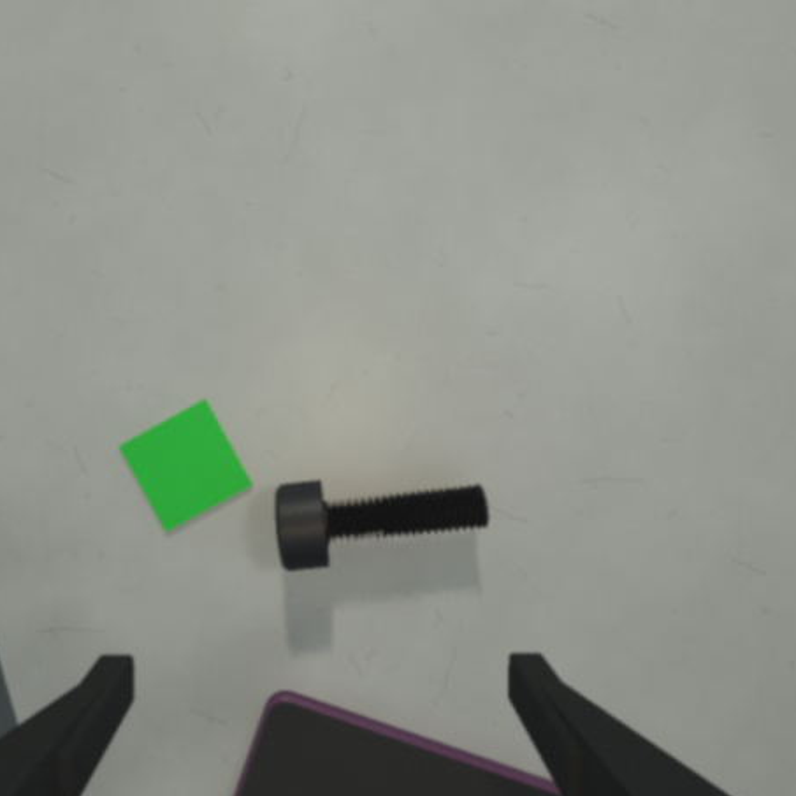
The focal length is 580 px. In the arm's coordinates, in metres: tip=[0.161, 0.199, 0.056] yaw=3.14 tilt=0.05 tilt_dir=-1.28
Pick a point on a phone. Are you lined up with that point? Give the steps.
Phone: pixel (373, 770)
Going straight down, the gripper lands at: (325, 565)
Offset right in the image ≈ 0.022 m
Offset up in the image ≈ -0.103 m
Image right, in the arm's axes = (cos(yaw), sin(yaw)) = (cos(3.14), sin(3.14)) = (-1.000, 0.002)
Image up, in the arm's axes = (-sin(yaw), cos(yaw)) = (-0.002, -1.000)
Move = offset right × image right + offset up × image up = 0.022 × (-1.000, 0.002) + (-0.103) × (-0.002, -1.000) = (-0.022, 0.103) m
Goal = tip + move = (0.161, 0.199) + (-0.022, 0.103) = (0.139, 0.302) m
Distance to move = √((-0.022)² + 0.103²) = 0.105 m
Lined up (within 0.02 m)? 0.105 ≥ 0.02, so no
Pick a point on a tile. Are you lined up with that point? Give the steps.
Tile: pixel (185, 464)
Going straight down, the gripper lands at: (325, 565)
Offset right in the image ≈ -0.066 m
Offset up in the image ≈ 0.040 m
Image right, in the arm's axes = (cos(yaw), sin(yaw)) = (cos(3.14), sin(3.14)) = (-1.000, 0.002)
Image up, in the arm's axes = (-sin(yaw), cos(yaw)) = (-0.002, -1.000)
Move = offset right × image right + offset up × image up = -0.066 × (-1.000, 0.002) + 0.040 × (-0.002, -1.000) = (0.066, -0.040) m
Goal = tip + move = (0.161, 0.199) + (0.066, -0.040) = (0.227, 0.159) m
Distance to move = √(0.066² + (-0.040)²) = 0.077 m
Lined up (within 0.02 m)? 0.077 ≥ 0.02, so no
